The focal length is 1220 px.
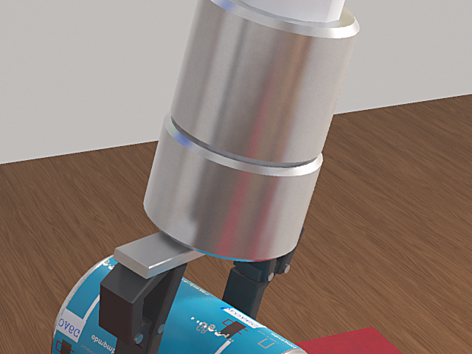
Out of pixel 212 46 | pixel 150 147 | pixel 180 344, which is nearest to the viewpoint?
pixel 212 46

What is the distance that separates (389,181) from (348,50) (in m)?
3.595

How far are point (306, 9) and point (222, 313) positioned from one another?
157 mm

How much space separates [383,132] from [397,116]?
207 millimetres

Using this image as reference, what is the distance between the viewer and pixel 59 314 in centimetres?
58.2

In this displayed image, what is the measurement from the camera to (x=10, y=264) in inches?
138.26

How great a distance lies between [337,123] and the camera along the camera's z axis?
4657mm

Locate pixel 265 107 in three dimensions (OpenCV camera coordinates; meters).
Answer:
(0.012, -0.029, 0.497)

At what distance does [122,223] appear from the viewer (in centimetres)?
377.6

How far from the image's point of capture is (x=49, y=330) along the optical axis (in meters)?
3.127

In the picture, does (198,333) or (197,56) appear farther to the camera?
(198,333)

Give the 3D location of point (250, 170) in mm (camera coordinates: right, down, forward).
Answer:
(6, -3, 508)

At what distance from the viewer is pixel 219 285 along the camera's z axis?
3353 mm

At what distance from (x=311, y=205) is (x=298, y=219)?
3.356 metres

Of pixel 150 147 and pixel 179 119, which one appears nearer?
pixel 179 119

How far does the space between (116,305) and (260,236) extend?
0.068m

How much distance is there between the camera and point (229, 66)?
1.624 ft

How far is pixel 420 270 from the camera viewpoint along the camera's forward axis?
3413mm

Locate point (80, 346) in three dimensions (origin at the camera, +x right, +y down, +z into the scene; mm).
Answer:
(-74, 80, 574)

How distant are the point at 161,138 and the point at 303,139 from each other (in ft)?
0.214

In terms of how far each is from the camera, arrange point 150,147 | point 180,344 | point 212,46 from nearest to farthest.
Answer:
point 212,46
point 180,344
point 150,147

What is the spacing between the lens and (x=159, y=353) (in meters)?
0.554
